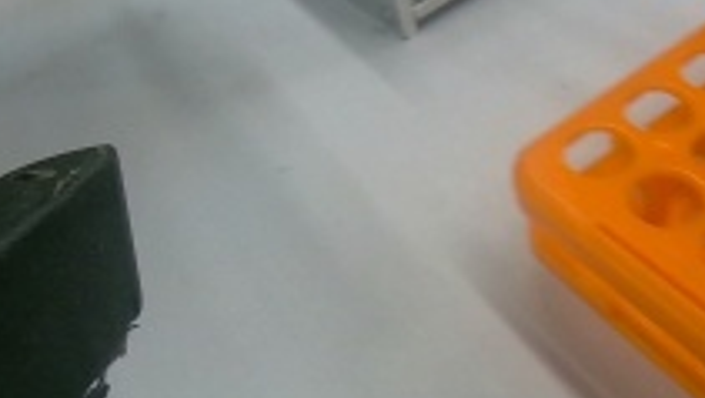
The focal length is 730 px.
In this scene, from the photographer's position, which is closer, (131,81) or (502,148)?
(502,148)

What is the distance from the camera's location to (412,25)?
1.031 feet

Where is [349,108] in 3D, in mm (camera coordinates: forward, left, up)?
(296, 1, 37)

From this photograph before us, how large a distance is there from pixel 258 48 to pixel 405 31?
0.233 ft

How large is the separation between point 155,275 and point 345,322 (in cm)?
7.4

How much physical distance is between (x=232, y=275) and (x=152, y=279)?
29mm

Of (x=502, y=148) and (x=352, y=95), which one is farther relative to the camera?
(x=352, y=95)

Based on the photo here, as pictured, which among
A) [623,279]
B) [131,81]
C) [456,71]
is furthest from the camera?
[131,81]

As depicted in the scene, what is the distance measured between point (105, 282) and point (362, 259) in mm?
159

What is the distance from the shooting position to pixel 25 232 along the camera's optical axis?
0.074 m

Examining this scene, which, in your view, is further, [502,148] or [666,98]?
[502,148]

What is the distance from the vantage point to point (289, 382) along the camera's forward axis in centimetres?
21.7

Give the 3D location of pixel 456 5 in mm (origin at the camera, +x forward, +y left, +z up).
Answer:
(328, -48, 89)

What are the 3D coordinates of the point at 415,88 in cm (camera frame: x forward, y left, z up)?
(29.5, -2.6, 4.5)

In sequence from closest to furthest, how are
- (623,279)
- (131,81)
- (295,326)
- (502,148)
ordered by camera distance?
(623,279)
(295,326)
(502,148)
(131,81)

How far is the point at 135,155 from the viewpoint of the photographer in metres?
0.307

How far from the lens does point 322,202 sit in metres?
0.264

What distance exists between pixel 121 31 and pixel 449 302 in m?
0.242

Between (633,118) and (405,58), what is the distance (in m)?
0.130

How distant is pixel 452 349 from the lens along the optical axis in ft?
0.690

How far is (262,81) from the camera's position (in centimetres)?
32.1

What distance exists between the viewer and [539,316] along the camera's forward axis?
210 millimetres

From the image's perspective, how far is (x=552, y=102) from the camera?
269 mm
